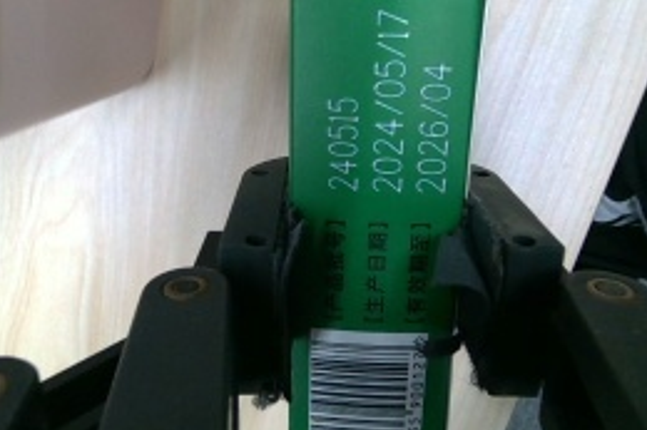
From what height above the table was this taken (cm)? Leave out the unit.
23.4

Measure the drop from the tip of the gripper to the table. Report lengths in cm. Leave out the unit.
12.8

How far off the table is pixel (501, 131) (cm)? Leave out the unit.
0.0

